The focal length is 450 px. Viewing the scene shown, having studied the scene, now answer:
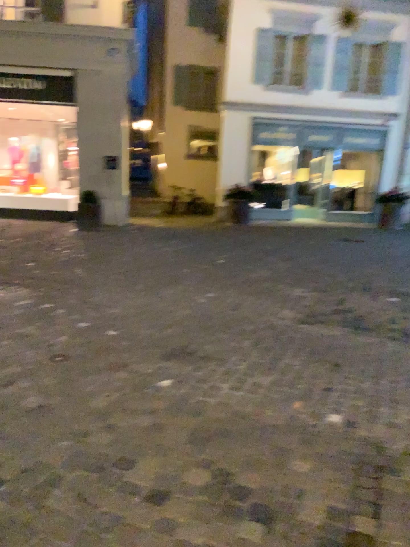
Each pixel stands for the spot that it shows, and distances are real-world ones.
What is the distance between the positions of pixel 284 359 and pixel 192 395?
2.97 ft

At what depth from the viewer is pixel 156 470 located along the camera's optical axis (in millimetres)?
2027

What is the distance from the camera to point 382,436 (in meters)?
2.35

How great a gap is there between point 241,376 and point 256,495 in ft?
3.64

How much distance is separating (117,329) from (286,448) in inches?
75.0

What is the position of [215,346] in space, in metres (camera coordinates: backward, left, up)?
(-3.48, -0.09, -0.60)

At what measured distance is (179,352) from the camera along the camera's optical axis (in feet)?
10.9

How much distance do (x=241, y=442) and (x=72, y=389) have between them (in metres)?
1.07

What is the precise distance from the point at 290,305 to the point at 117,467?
2.98 metres

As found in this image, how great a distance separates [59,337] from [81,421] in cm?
123

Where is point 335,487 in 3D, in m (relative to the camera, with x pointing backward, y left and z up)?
(-1.97, -0.57, -0.95)

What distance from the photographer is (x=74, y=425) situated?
7.66 ft

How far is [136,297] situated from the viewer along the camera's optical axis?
15.2 ft

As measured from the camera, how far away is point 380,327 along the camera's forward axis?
13.7ft

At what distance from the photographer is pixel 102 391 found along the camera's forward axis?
269cm

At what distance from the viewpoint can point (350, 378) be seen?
3039 millimetres

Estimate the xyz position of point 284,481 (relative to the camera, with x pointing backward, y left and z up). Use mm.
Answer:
(-1995, -351, -937)

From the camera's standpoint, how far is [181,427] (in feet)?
7.73
